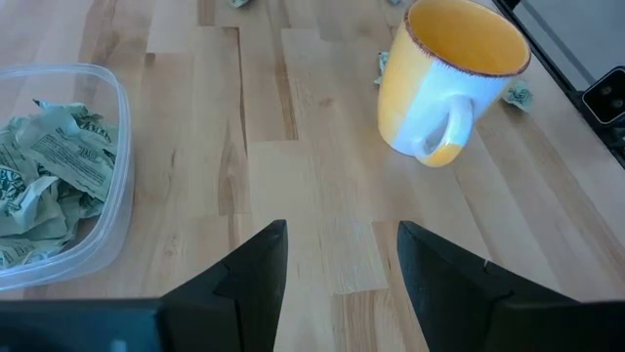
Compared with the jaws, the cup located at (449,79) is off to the right.
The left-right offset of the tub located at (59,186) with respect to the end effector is 0.16 m to the left.
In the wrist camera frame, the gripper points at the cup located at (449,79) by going up.
